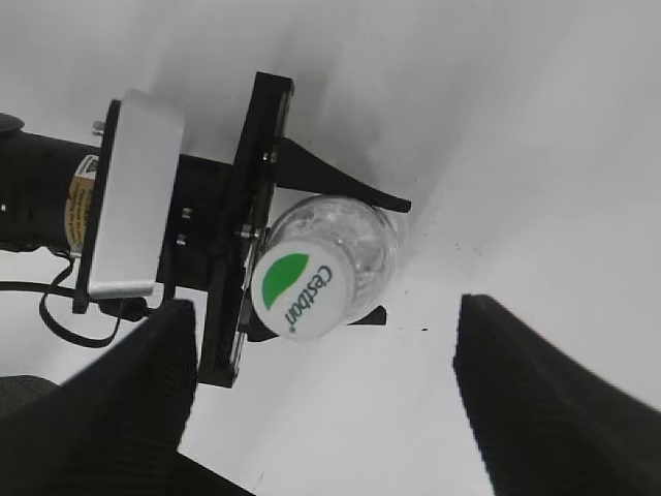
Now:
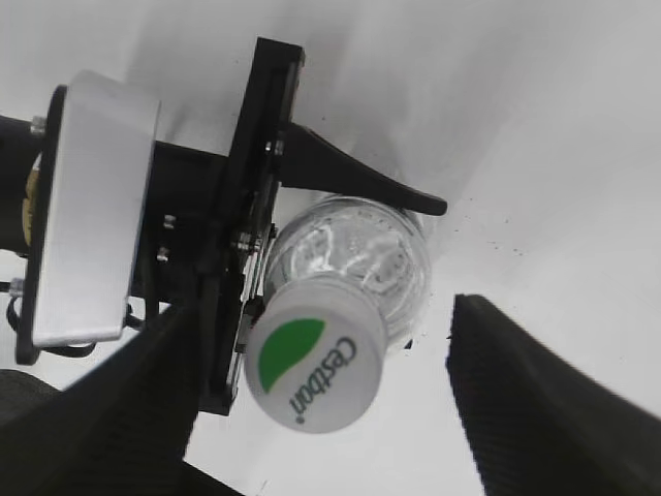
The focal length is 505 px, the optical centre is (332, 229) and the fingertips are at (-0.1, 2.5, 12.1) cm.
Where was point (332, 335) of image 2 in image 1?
[314, 265]
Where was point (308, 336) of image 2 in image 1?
[297, 266]
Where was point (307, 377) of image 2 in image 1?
[297, 296]
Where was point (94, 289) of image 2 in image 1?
[136, 250]
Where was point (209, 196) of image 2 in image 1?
[218, 194]
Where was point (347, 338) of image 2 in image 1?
[325, 266]
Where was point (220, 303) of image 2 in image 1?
[226, 284]
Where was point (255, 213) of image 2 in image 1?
[254, 213]
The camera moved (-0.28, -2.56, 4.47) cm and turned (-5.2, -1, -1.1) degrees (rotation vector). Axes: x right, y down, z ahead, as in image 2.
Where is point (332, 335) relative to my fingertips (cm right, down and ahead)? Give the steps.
In image 1: (314, 265)
Lens distortion: small
With the camera's turn undone = (314, 265) rotated by (5.2, 1, 1.1) degrees = (323, 219)
Disparity in y = 219 - 335 = -116 px
Pixels from centre = 219 - 229 = -10 px
Depth = (focal length × move down - pixels from centre × move ahead) / disparity = (505 × (-2.56) - (-10) × 4.47) / (-116) = (-1292.8 - (-44.7)) / (-116) = -1248.1 / (-116) = 10.8 cm
Right of the camera = (x - centre x) × depth / focal length = (332 - 332) × 10.8 / 505 = 0.0 cm
Down from the camera = (y - centre y) × depth / focal length = (335 - 229) × 10.8 / 505 = 2.3 cm
From the fingertips = (right, down, depth) - fingertips = (0.0, 2.3, 10.8) - (-0.1, 2.5, 12.1) = (0.1, -0.2, -1.3) cm
Would the fingertips close on that exact spot? yes
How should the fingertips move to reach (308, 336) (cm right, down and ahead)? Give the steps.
In image 1: (297, 266)
Lens distortion: small
With the camera's turn undone = (297, 266) rotated by (5.2, 1, 1.1) degrees = (306, 219)
Disparity in y = 219 - 336 = -117 px
Pixels from centre = 219 - 229 = -10 px
Depth = (focal length × move down - pixels from centre × move ahead) / disparity = (505 × (-2.56) - (-10) × 4.47) / (-117) = (-1292.8 - (-44.7)) / (-117) = -1248.1 / (-117) = 10.7 cm
Right of the camera = (x - centre x) × depth / focal length = (308 - 332) × 10.7 / 505 = -0.5 cm
Down from the camera = (y - centre y) × depth / focal length = (336 - 229) × 10.7 / 505 = 2.3 cm
From the fingertips = (right, down, depth) - fingertips = (-0.5, 2.3, 10.7) - (-0.1, 2.5, 12.1) = (-0.4, -0.2, -1.4) cm
Would the fingertips close on that exact spot? yes
